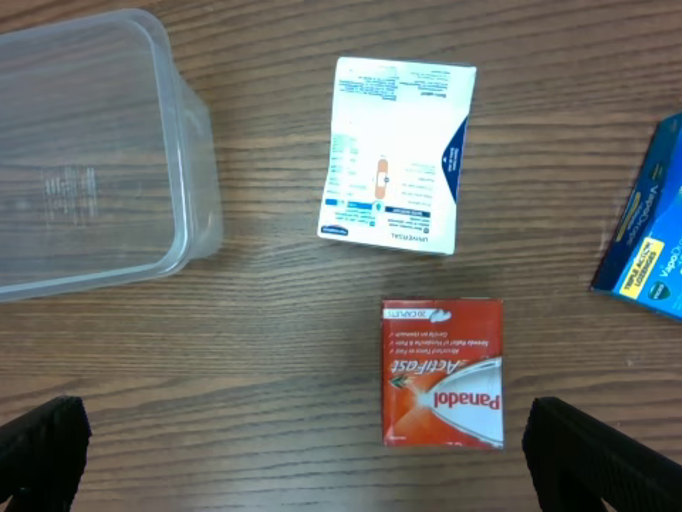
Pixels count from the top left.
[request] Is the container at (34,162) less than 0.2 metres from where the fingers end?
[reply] no
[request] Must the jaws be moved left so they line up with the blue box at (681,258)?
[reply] no
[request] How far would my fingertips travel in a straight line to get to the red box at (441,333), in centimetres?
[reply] 19.6 centimetres
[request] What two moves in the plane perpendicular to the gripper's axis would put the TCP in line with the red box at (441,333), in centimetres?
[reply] right 8.2 centimetres and down 8.4 centimetres
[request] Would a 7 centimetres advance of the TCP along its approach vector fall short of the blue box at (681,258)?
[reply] yes
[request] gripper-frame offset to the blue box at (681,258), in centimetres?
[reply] right 21.1 centimetres, down 3.6 centimetres and forward 16.0 centimetres
